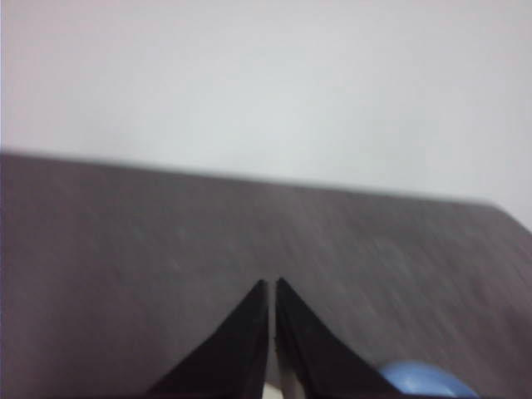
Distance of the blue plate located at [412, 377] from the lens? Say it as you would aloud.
Forty-eight centimetres.
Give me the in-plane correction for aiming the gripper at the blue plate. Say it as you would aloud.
Eighteen centimetres right; thirty-one centimetres down.
